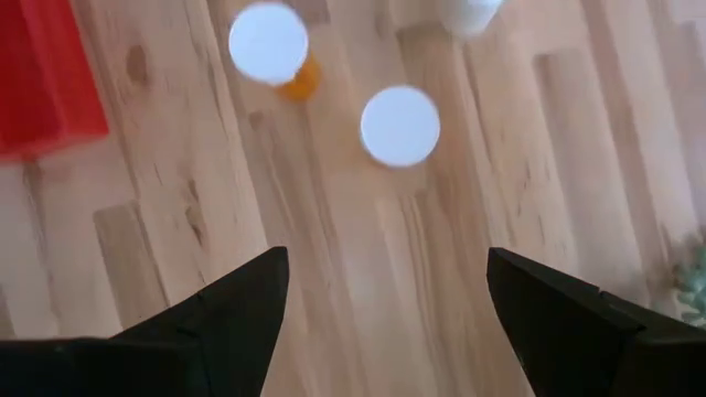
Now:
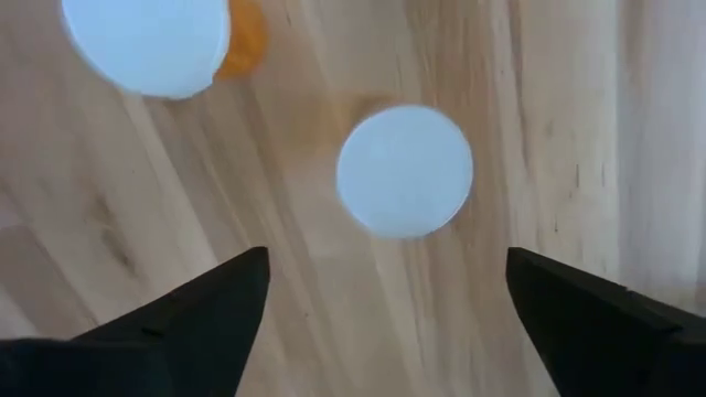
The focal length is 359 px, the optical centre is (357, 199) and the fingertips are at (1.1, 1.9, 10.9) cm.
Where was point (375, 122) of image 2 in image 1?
[382, 96]
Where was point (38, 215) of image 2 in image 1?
[145, 192]
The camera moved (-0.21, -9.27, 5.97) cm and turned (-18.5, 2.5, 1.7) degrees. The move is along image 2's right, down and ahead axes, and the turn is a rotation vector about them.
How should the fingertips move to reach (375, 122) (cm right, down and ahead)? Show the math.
In image 1: (382, 96)
Lens distortion: small
Without the rotation = (382, 96) rotated by (18.5, -2.5, -1.7) degrees = (364, -48)
Parallax in y = -48 - 122 = -170 px
Pixels from centre = -48 - 199 = -247 px
Depth = (focal length · move down - pixels from centre · move ahead) / parallax = (359 · (-9.27) - (-247) · 5.97) / (-170) = (-3327.93 - (-1474.59)) / (-170) = -1853.34 / (-170) = 10.9 cm
Right of the camera = (x - centre x) · depth / focal length = (375 - 357) · 10.9 / 359 = 0.5 cm
Down from the camera = (y - centre y) · depth / focal length = (122 - 199) · 10.9 / 359 = -2.3 cm
From the fingertips = (right, down, depth) - fingertips = (0.5, -2.3, 10.9) - (1.1, 1.9, 10.9) = (-0.6, -4.2, 0.0) cm
Between the fingers? no
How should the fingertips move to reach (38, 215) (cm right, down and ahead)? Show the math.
In image 1: (145, 192)
Lens distortion: small
Without the rotation = (145, 192) rotated by (18.5, -2.5, -1.7) degrees = (108, 76)
Parallax in y = 76 - 215 = -139 px
Pixels from centre = 76 - 199 = -123 px
Depth = (focal length · move down - pixels from centre · move ahead) / parallax = (359 · (-9.27) - (-123) · 5.97) / (-139) = (-3327.93 - (-734.31)) / (-139) = -2593.62 / (-139) = 18.7 cm
Right of the camera ≈ -16.9 cm
Down from the camera ≈ 0.8 cm
From the fingertips = (right, down, depth) - fingertips = (-16.9, 0.8, 18.7) - (1.1, 1.9, 10.9) = (-18.0, -1.1, 7.8) cm
Between the fingers? no
